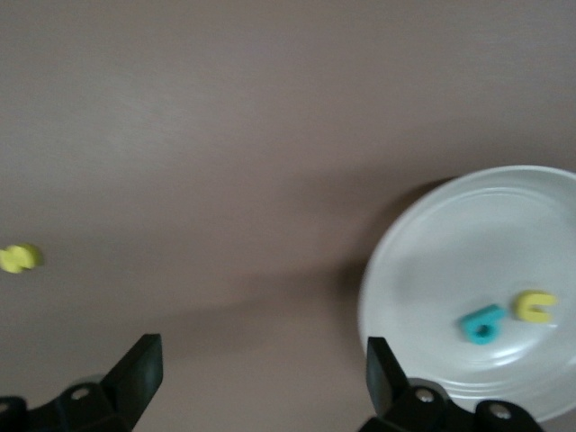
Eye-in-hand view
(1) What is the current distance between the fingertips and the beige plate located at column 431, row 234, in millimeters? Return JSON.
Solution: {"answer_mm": 150}
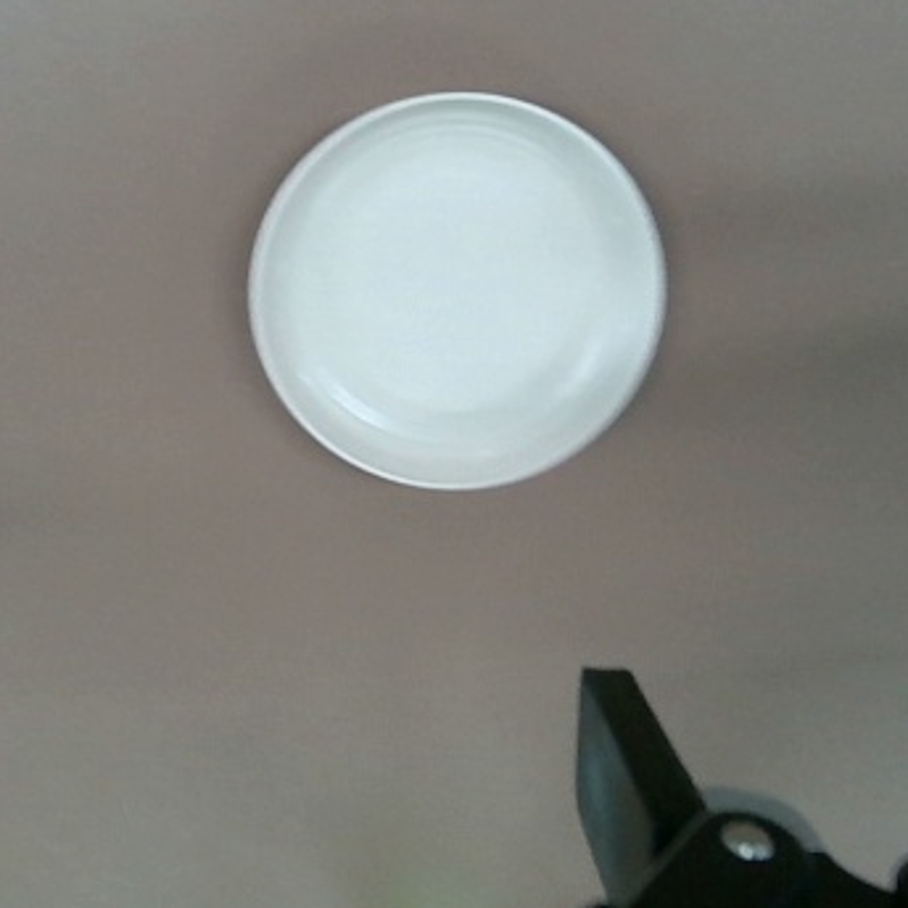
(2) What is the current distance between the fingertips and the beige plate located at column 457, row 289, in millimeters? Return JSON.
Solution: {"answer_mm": 364}
